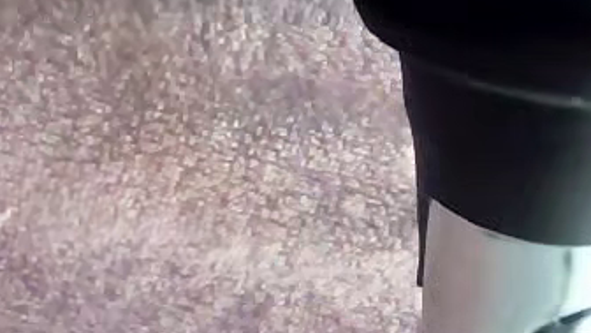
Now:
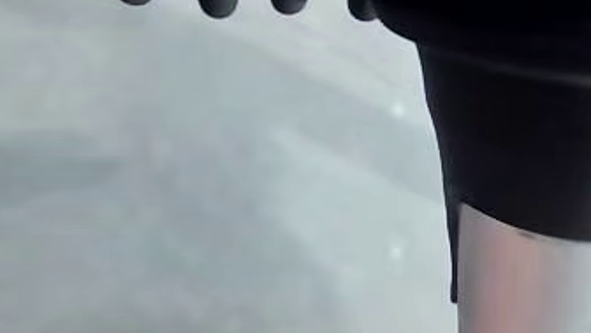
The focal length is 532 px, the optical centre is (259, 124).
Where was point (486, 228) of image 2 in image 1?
on the gripper
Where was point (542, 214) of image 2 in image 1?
on the gripper
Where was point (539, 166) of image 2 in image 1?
on the gripper
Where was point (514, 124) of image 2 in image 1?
on the gripper
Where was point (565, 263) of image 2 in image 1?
on the gripper
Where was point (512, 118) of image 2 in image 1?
on the gripper
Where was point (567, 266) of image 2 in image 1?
on the gripper
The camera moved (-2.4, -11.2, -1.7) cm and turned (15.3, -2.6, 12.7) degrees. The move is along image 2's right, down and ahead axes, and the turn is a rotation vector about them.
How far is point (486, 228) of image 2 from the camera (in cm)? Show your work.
Match in image 1: it moves with the camera, so can't triangulate
Depth by eye ≈ 7.8 cm
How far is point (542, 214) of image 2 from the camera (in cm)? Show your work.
Match in image 1: it moves with the camera, so can't triangulate
Depth by eye ≈ 7.0 cm
